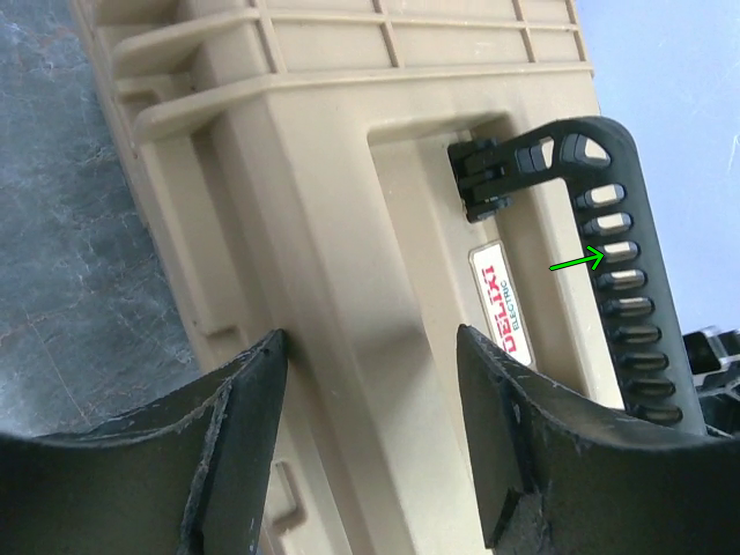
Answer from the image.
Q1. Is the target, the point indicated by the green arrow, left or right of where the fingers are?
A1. right

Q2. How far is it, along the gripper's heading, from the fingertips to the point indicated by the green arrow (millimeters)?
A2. 31

